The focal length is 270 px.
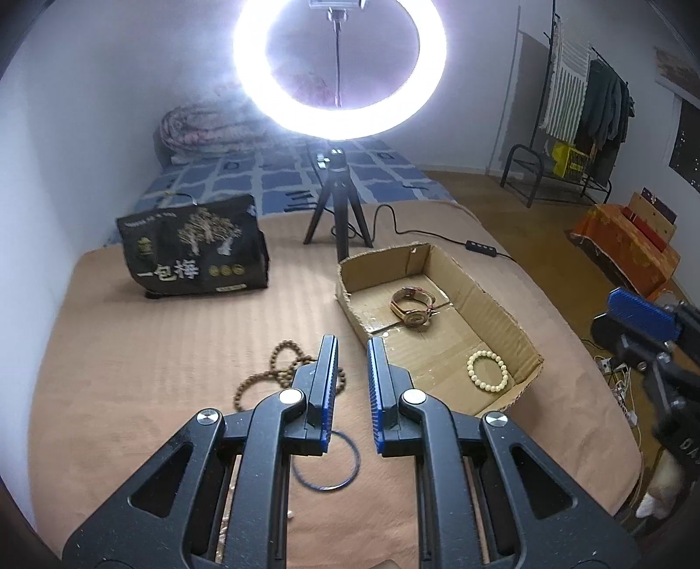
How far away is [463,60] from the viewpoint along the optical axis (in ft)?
4.08

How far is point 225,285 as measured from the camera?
0.38m

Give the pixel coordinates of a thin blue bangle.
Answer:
[326,460]

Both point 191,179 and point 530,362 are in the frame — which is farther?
point 191,179

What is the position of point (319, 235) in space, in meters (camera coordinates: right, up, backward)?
(-0.062, 0.080, -0.522)

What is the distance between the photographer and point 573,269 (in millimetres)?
1064

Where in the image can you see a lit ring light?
(339,66)

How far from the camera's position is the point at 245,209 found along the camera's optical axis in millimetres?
333

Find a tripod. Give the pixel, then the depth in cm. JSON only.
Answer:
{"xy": [337, 215], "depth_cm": 38.8}

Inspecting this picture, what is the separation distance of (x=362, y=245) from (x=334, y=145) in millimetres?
207

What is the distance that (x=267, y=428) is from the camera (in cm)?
6.3

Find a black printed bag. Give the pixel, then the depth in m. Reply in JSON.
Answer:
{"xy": [193, 250], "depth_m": 0.345}

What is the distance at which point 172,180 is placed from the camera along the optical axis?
2.560ft

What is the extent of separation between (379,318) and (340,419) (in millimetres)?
150

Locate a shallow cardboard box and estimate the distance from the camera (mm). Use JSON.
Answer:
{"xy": [477, 293], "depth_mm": 347}

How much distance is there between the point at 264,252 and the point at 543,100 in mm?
1929

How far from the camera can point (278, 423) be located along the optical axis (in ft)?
0.21

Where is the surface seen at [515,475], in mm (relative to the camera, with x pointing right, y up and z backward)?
(40, -48, -42)

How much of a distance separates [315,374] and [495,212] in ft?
5.39

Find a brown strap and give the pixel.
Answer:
(414, 304)

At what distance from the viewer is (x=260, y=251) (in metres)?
0.36

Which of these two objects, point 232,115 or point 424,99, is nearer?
point 424,99

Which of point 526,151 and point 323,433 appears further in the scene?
point 526,151
